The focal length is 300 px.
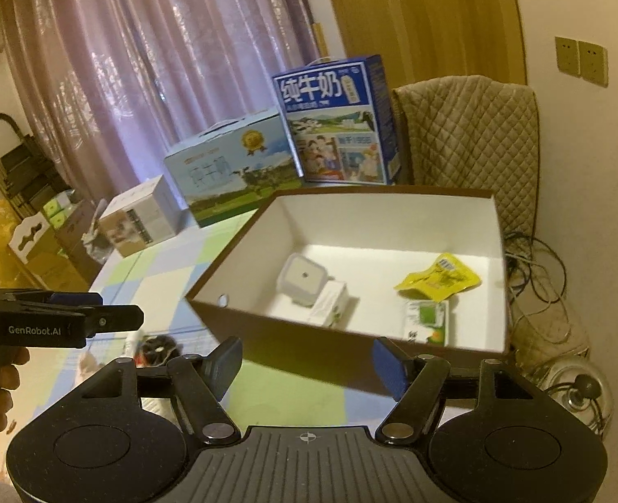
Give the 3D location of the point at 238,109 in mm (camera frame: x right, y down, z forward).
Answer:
(-366, -751, 1472)

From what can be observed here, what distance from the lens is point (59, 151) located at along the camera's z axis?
4.766 ft

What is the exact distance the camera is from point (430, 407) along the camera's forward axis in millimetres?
64

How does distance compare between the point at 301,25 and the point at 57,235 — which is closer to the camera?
the point at 57,235

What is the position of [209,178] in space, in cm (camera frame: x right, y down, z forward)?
(-22.3, -16.7, 65.8)

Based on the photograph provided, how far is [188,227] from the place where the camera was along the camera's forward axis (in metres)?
0.76

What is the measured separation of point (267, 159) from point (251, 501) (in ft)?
2.19

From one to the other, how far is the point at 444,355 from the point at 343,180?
558 millimetres

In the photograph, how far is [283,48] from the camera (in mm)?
1227

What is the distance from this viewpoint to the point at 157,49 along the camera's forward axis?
1181mm

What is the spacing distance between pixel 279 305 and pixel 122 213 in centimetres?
50.2

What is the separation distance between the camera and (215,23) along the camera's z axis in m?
1.16

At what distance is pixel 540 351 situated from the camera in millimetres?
552

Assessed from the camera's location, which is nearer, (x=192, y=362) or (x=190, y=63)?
(x=192, y=362)

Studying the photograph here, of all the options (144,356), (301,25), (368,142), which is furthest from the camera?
(301,25)

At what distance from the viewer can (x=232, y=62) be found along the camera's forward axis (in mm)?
1306

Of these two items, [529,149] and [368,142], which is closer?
[368,142]

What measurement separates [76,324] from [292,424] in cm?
26.2

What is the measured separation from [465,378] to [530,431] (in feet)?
0.10

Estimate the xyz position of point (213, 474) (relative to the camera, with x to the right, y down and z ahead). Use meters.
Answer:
(-0.017, 0.039, 0.042)

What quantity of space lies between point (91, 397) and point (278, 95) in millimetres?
688

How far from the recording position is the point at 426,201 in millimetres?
403

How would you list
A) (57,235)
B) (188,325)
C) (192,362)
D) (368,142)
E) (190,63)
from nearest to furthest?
(192,362)
(188,325)
(368,142)
(57,235)
(190,63)
